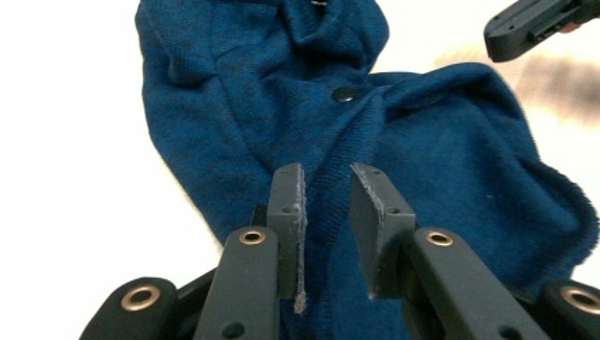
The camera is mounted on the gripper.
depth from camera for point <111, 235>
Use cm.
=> 15.5 cm from the camera.
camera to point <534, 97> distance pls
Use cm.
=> Depth: 24.7 cm.
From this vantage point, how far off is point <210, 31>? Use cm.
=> The depth is 20.8 cm.
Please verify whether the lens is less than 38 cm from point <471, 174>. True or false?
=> true
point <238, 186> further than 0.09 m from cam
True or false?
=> true
